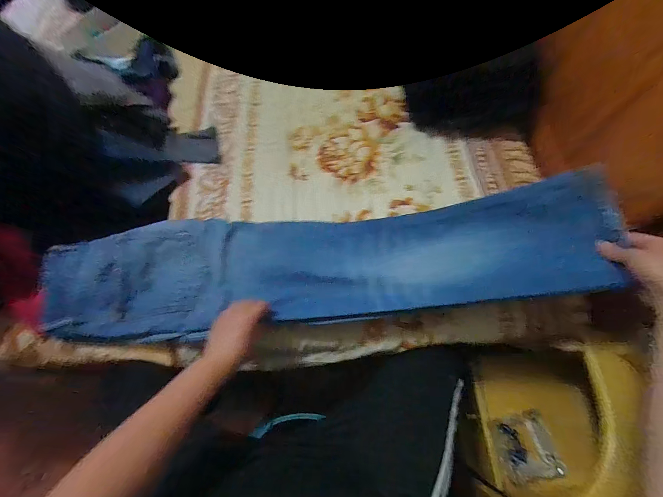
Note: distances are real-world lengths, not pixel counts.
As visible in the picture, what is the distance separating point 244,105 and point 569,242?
72.9cm

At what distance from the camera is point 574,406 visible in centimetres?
56.3

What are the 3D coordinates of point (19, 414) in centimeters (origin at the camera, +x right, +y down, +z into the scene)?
(-62.6, 33.2, 56.3)

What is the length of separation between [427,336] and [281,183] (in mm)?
431

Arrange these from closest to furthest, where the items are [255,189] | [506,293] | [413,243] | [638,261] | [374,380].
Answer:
1. [638,261]
2. [506,293]
3. [413,243]
4. [374,380]
5. [255,189]

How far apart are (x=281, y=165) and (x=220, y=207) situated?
16.8 centimetres

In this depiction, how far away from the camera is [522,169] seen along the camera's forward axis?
1.926ft

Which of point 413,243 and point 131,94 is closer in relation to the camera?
point 413,243

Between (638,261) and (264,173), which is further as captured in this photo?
(264,173)

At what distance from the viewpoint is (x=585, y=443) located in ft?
1.752

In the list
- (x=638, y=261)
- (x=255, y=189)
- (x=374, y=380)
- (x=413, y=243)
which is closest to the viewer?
(x=638, y=261)

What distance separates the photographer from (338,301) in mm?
463

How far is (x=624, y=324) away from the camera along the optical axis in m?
0.454

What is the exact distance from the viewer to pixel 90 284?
50.2cm

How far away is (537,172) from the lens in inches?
22.99

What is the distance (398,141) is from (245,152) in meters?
0.355

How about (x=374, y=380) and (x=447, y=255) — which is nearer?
(x=447, y=255)

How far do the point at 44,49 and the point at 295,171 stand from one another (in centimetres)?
54.2

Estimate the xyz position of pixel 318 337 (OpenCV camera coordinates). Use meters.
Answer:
(-0.024, 0.160, 0.502)

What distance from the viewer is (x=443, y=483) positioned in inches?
15.68

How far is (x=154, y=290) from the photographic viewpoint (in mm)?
510

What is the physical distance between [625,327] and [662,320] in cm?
19.4

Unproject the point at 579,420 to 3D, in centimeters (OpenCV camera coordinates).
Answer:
(48.6, 33.8, 55.1)
